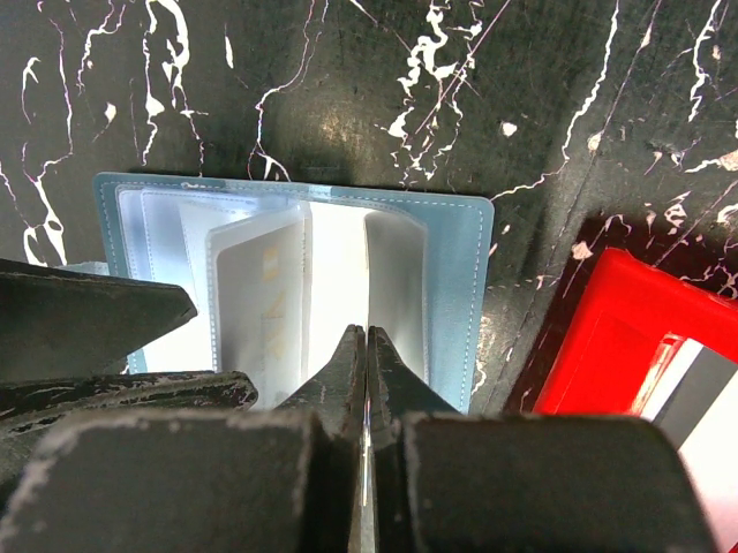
Of the red tray at (600, 334) and the white card at (260, 311), is the latter farther from the camera? Reply YES or NO.
YES.
Quick one: depth of the spot at pixel (509, 398)? Give it in centimetres. Number only.
18.1
Please report the distance between the lens and the spot at pixel (669, 33). Give it in centimetres. Number only.
12.8
How far from the red tray at (600, 334) is the white card at (260, 311)? Give it in centimetres. Number only.
11.7
